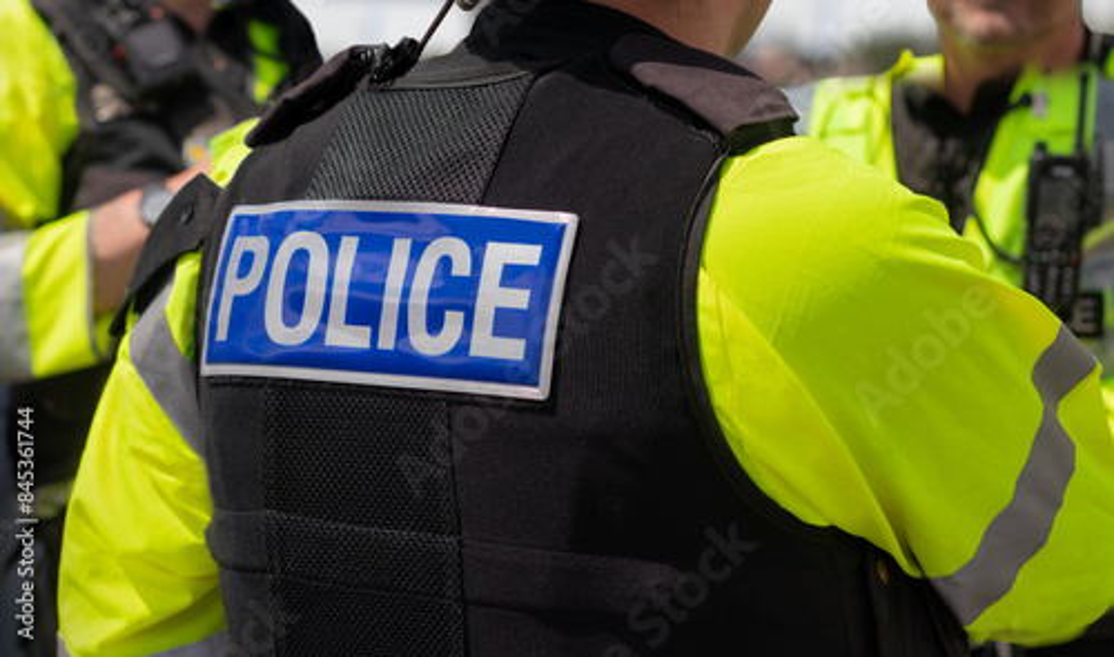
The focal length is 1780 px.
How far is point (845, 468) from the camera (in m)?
1.131
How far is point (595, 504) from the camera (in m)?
1.168
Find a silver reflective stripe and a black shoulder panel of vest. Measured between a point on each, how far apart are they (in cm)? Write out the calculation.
Silver reflective stripe: pixel (1028, 493), depth: about 117.2 cm
Black shoulder panel of vest: pixel (707, 87), depth: about 119.2 cm
Offset across the image: about 34.2 cm
Depth offset = 119.2 - 117.2 = 2.0 cm
Distance = sqrt(offset across the image^2 + depth offset^2) = sqrt(34.2^2 + 2.0^2) = 34.3 cm
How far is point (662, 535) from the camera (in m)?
1.164
